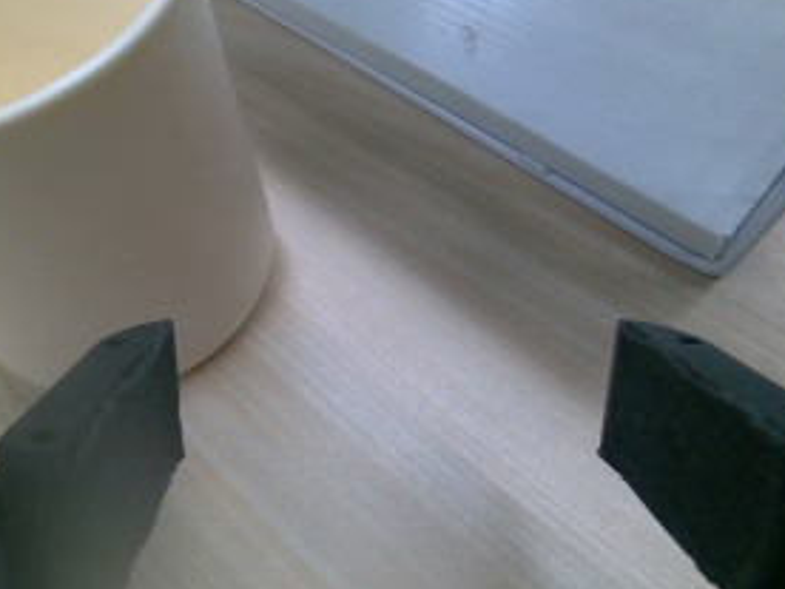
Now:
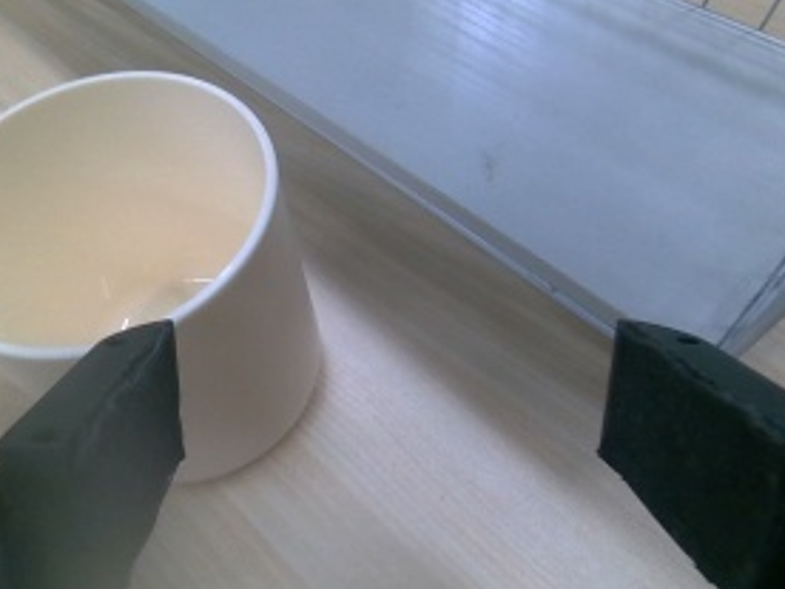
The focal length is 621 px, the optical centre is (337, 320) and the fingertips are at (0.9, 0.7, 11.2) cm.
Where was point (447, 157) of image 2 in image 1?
[421, 30]
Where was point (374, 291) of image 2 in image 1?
[338, 183]
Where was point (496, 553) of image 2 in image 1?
[486, 468]
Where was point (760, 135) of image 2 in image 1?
out of view
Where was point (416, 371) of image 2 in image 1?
[388, 266]
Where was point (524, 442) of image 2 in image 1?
[517, 341]
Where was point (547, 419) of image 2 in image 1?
[543, 315]
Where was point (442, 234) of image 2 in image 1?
[417, 121]
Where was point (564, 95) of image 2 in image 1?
out of view
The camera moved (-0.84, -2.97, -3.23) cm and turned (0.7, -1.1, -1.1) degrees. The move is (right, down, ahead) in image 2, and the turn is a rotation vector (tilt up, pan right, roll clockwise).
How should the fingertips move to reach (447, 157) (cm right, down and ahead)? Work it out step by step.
Match in image 1: (421, 30)
Lens distortion: small
Corrected for the turn = (421, 30) rotated by (-0.7, 1.1, 1.1) degrees = (438, 40)
Shift in y = 40 − 157 = -117 px
Pixels from centre = 40 − 320 = -280 px
Depth = (focal length × move down − pixels from centre × move ahead) / shift = (621 × (-2.97) − (-280) × (-3.23)) / (-117) = (-1844.37 − 904.4) / (-117) = -2748.77 / (-117) = 23.5 cm
Right of the camera = (x − centre x) × depth / focal length = (447 − 337) × 23.5 / 621 = 4.2 cm
Down from the camera = (y − centre y) × depth / focal length = (157 − 320) × 23.5 / 621 = -6.2 cm
Offset = (right, down, depth) − fingertips = (4.2, -6.2, 23.5) − (0.9, 0.7, 11.2) = (3.3, -6.9, 12.3) cm
Would the fingertips close on that exact spot? no
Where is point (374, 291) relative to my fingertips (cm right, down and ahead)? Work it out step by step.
Match in image 1: (338, 183)
Lens distortion: small
Corrected for the turn = (338, 183) rotated by (-0.7, 1.1, 1.1) degrees = (352, 191)
Shift in y = 191 − 291 = -100 px
Pixels from centre = 191 − 320 = -129 px
Depth = (focal length × move down − pixels from centre × move ahead) / shift = (621 × (-2.97) − (-129) × (-3.23)) / (-100) = (-1844.37 − 416.67) / (-100) = -2261.04 / (-100) = 22.6 cm
Right of the camera = (x − centre x) × depth / focal length = (374 − 337) × 22.6 / 621 = 1.3 cm
Down from the camera = (y − centre y) × depth / focal length = (291 − 320) × 22.6 / 621 = -1.1 cm
Offset = (right, down, depth) − fingertips = (1.3, -1.1, 22.6) − (0.9, 0.7, 11.2) = (0.4, -1.8, 11.4) cm
Would the fingertips close on that exact spot? no
